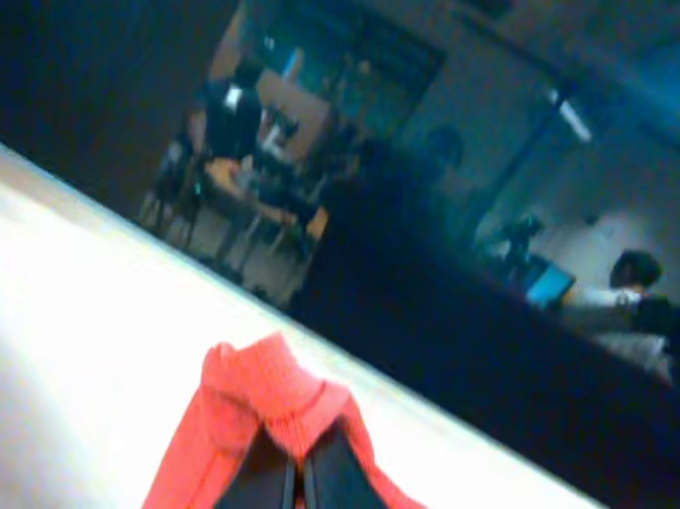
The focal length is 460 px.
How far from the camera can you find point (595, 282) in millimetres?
385

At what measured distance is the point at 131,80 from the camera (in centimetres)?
38.2

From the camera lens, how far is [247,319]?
351 mm

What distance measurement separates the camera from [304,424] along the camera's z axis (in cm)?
7.7

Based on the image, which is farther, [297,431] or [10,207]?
[10,207]

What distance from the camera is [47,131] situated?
15.35 inches

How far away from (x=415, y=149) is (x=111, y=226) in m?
0.25

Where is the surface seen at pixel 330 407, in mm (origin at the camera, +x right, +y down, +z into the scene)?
(-2, 27, 82)

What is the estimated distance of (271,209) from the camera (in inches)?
15.36

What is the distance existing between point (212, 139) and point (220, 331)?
0.531 feet

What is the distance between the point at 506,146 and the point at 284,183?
0.18m

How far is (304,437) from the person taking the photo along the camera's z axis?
7.4 cm

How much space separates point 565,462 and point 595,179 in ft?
0.79

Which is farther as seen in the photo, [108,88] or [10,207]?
[108,88]

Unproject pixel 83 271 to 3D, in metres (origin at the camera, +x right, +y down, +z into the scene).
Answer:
(-0.204, 0.014, 0.349)

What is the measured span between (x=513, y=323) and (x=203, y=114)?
1.029 feet

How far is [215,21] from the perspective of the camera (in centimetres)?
37.2

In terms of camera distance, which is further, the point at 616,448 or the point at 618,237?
the point at 616,448

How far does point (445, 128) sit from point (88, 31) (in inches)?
12.31

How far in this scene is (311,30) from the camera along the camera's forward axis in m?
0.37

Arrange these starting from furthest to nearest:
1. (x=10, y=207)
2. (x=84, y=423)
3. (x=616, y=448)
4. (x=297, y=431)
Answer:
(x=616, y=448) > (x=84, y=423) > (x=10, y=207) > (x=297, y=431)

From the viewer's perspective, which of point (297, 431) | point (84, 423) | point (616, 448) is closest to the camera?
point (297, 431)

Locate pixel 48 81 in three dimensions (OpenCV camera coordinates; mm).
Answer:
(-257, -153, 385)
